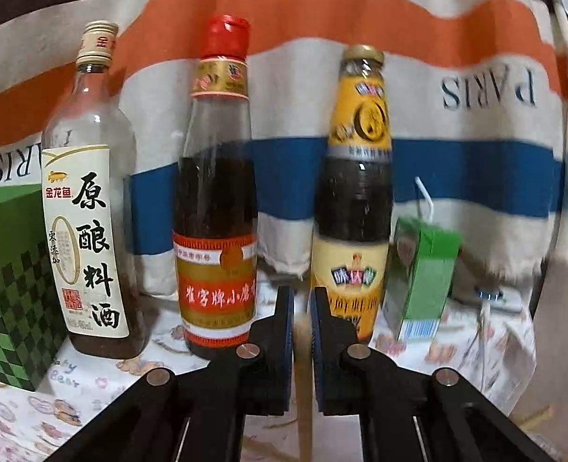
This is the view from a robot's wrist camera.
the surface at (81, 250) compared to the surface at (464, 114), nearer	The surface at (81, 250)
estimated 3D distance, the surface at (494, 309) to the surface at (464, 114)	22.1 centimetres
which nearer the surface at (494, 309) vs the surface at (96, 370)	The surface at (96, 370)
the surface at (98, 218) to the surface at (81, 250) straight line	2.7 centimetres
